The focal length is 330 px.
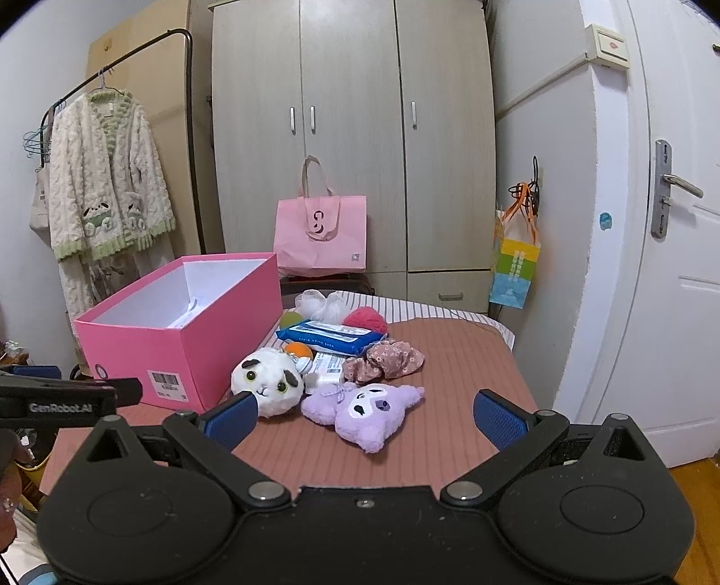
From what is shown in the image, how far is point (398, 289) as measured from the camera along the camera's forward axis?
1.302 m

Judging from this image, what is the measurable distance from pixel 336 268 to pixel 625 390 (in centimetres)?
95.2

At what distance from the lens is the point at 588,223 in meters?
0.570

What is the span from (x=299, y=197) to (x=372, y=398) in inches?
37.69

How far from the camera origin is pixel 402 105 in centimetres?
100.9

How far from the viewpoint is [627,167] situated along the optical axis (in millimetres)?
481

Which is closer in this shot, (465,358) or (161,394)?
(161,394)

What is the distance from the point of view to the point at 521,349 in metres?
1.001

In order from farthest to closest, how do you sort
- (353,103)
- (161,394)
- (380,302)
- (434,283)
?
(434,283), (353,103), (380,302), (161,394)

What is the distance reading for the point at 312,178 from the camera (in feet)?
3.672

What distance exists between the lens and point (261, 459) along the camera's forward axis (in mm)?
285

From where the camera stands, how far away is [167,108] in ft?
3.434

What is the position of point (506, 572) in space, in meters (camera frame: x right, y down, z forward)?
(0.022, 0.038, 0.036)

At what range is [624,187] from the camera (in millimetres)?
500

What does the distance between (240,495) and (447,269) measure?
4.218 ft

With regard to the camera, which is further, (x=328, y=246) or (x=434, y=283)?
(x=434, y=283)

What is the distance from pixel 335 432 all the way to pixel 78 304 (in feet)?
3.744

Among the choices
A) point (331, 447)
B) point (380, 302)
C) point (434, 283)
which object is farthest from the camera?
point (434, 283)

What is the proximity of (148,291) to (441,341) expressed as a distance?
47.8 cm

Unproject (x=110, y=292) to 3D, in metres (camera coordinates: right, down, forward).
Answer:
(-1.314, -0.136, 1.374)

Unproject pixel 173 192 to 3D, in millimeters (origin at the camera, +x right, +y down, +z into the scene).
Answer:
(-821, -546, 1214)

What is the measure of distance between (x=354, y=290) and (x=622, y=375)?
2.761 ft

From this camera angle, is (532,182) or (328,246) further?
(328,246)
